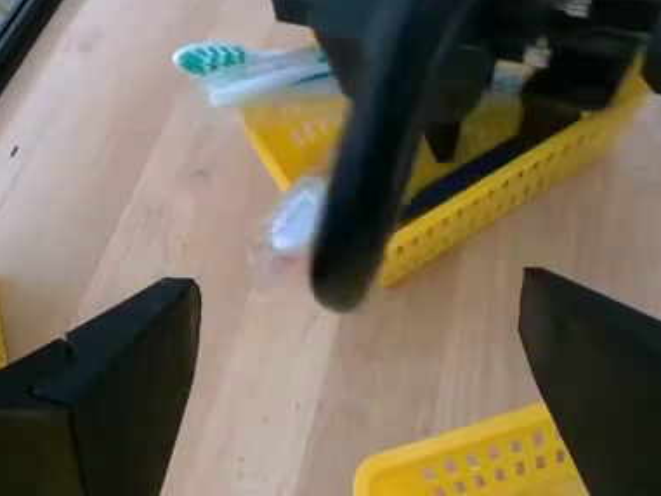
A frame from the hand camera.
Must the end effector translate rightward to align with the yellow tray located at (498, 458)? Yes
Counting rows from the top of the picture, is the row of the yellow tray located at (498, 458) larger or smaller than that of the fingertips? Larger
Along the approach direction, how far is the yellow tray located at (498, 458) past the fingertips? 0.034 m
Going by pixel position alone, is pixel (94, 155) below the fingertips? No
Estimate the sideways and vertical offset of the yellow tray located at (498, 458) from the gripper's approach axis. Right: 0.048 m; down: 0.078 m
